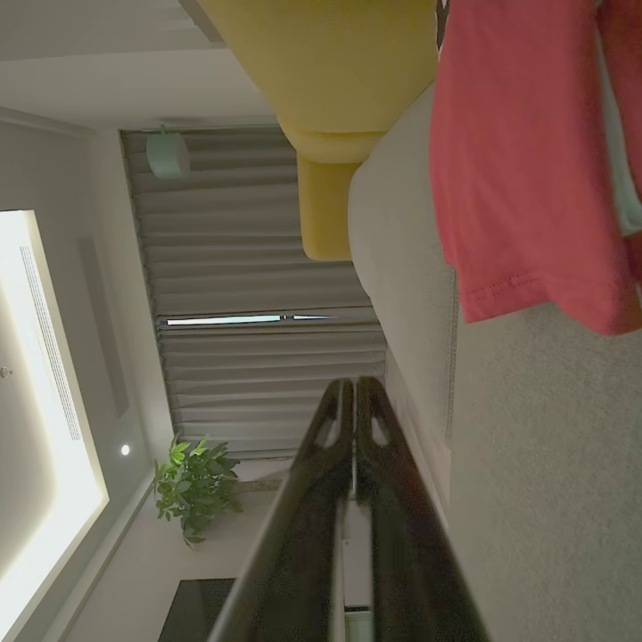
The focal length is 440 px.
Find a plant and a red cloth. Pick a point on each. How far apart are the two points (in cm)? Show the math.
Plant: at (193, 484), depth ≈ 333.7 cm
Red cloth: at (538, 251), depth ≈ 17.1 cm
Offset in the image plane ≈ 162.6 cm
Depth offset = 333.7 - 17.1 = 316.6 cm
Straight-line distance = sqrt(offset in the image plane^2 + depth offset^2) = sqrt(162.6^2 + 316.6^2) = 355.9 cm
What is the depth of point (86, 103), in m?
2.304
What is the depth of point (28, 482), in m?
2.837
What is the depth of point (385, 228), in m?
0.968
